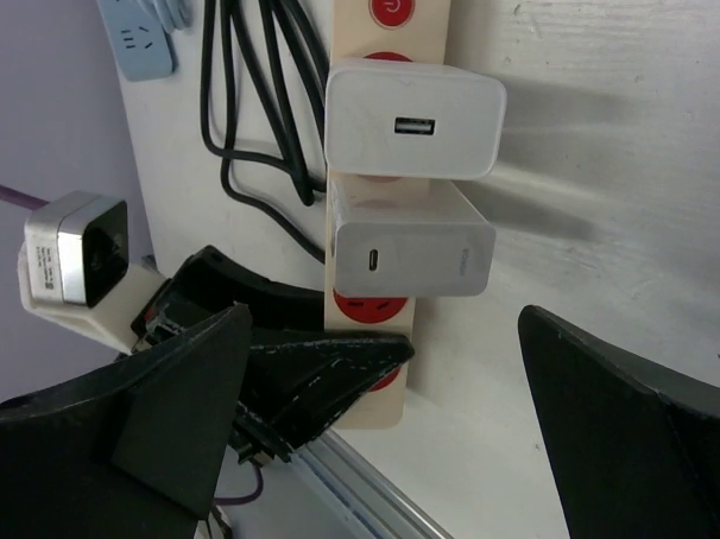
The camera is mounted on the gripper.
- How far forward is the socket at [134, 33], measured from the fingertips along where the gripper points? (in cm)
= 32.6
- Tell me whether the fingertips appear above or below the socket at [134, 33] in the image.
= below
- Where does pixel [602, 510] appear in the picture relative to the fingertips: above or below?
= below
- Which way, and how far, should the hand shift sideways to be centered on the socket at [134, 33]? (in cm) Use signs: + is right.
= -21.9
